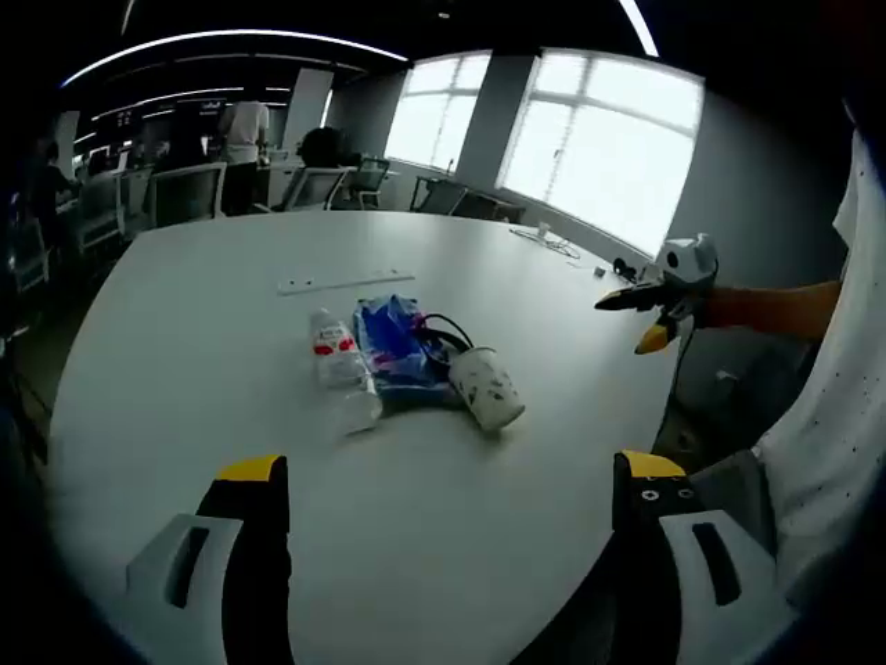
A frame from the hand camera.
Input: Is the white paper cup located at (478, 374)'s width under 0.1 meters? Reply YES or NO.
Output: YES.
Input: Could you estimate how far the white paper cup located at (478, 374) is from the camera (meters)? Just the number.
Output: 0.321
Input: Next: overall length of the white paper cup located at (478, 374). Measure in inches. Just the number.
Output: 3.7
